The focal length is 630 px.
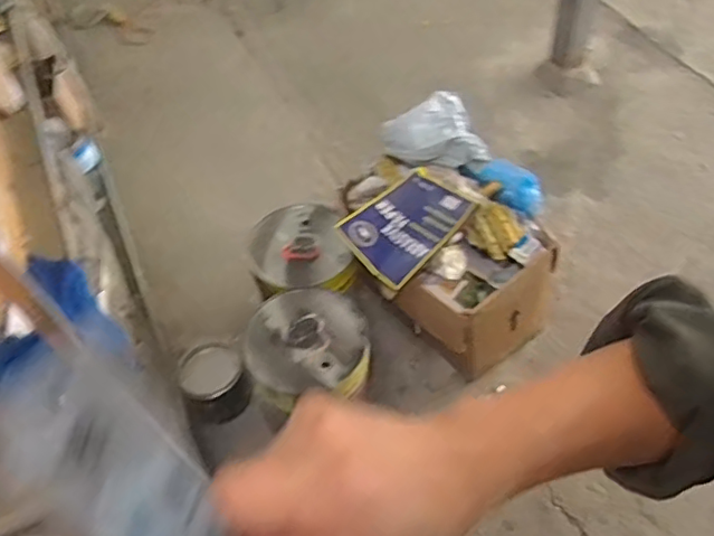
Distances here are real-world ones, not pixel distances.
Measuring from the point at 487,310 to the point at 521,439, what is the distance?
118.8cm

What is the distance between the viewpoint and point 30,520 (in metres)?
1.279

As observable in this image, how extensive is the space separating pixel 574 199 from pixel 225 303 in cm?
114.3

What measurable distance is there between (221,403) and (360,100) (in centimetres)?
128.4

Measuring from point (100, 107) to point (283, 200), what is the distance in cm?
82.2

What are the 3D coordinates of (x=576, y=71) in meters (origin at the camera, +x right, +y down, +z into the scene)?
(0.831, -0.746, 2.287)

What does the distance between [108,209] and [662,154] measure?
1822 mm

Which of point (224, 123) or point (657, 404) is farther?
point (224, 123)

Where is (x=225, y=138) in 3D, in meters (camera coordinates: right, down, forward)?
(-0.463, -0.464, 2.252)

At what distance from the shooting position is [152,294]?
188.8cm

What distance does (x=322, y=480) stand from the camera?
24.7cm

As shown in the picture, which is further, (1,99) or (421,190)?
(421,190)

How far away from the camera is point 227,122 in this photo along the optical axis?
89.46 inches

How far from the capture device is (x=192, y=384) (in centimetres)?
156.1

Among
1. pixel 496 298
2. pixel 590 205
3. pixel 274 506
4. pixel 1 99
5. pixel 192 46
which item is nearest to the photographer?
pixel 274 506

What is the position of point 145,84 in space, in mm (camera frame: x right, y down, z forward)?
(-828, -729, 2514)

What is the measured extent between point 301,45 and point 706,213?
1.591 meters

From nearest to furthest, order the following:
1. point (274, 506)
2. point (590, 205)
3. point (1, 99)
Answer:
point (274, 506) < point (1, 99) < point (590, 205)

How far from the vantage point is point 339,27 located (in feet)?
7.972

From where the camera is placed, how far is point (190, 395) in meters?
1.557

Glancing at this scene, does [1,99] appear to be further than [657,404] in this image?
Yes

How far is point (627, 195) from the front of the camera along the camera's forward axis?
198.8 cm

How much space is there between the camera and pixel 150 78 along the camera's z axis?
253.5cm
